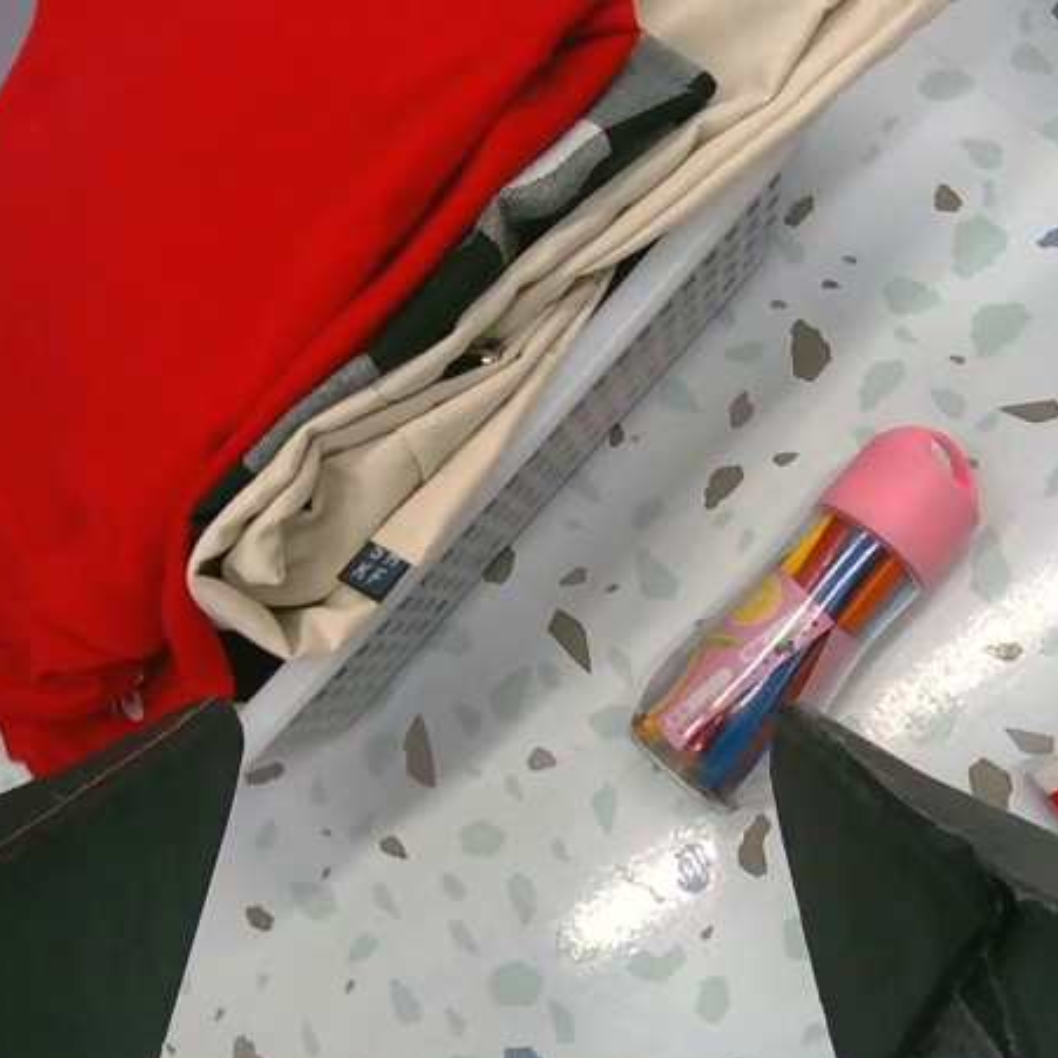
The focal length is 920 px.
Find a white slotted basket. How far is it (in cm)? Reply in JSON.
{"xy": [643, 306], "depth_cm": 24.2}
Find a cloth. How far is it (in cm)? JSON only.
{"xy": [158, 240], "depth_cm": 24.5}
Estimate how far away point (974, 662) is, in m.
0.29
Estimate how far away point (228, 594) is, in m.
0.22
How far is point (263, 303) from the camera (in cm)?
22.6
